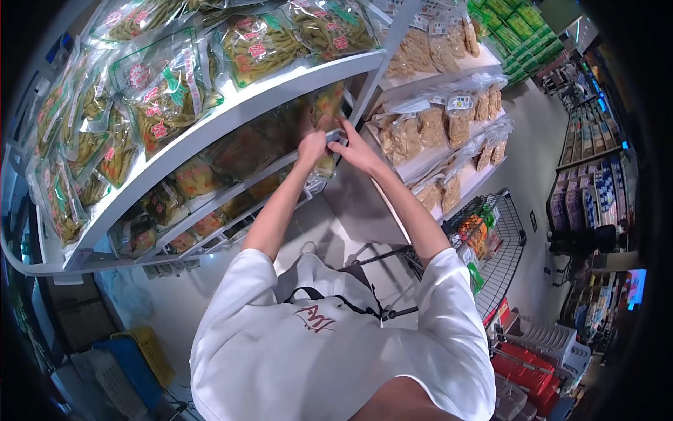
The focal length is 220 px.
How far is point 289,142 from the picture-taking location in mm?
510

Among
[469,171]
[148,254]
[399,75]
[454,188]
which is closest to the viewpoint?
[399,75]

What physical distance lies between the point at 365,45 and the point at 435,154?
42.9 cm

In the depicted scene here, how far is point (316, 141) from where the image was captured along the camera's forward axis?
1.373ft

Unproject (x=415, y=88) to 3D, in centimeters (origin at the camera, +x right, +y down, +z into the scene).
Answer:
(25.9, -35.9, 49.4)

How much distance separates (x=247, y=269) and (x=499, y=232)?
54.95 inches

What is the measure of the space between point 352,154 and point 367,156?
0.033 m

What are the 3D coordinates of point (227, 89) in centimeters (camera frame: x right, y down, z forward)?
(-14.7, -19.0, 26.2)

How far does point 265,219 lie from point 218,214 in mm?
468

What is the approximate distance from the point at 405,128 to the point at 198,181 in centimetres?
54.6

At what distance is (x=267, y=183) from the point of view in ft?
2.487

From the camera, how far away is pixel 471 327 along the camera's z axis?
8.61 inches

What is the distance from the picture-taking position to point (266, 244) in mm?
375

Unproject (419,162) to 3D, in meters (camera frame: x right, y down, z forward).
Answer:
(0.274, -0.152, 0.564)

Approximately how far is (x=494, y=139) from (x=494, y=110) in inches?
5.16

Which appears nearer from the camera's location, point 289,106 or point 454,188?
point 289,106

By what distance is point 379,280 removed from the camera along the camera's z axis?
152.5 centimetres

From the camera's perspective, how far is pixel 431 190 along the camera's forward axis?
0.647 m

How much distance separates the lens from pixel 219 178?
504 mm

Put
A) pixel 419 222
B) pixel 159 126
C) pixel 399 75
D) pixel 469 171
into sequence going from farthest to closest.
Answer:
pixel 469 171
pixel 399 75
pixel 419 222
pixel 159 126

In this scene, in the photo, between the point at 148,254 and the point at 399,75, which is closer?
the point at 399,75

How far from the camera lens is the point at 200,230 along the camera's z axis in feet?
2.362

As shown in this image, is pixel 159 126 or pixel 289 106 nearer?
pixel 159 126
